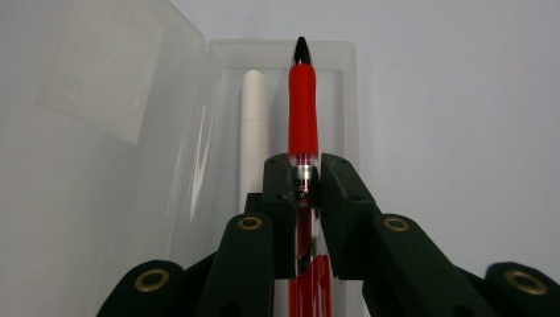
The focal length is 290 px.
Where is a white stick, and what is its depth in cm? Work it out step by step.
Position in the image: (254, 132)
Edges: (241, 141), (269, 141)
Apparent span = 269 - 241 = 28 px
Real span ≈ 1.3 cm
Distance = focal length * real span / apparent span = 290 * 1.3 / 28 = 13.5 cm
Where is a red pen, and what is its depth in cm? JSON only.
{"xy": [303, 112], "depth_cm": 9.5}
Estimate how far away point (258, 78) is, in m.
0.14
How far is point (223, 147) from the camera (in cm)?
14.5
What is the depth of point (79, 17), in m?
0.09
